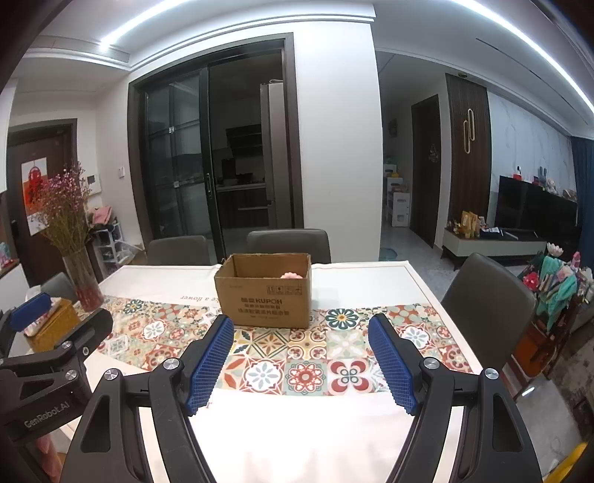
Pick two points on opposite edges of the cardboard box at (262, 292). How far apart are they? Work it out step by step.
Real size ≈ 20.3 cm
Opposite edges: (262, 253), (262, 326)
Apparent size = 326 - 253 = 73 px
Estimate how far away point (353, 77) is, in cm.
120.4
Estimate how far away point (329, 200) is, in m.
1.592
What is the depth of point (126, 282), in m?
0.812
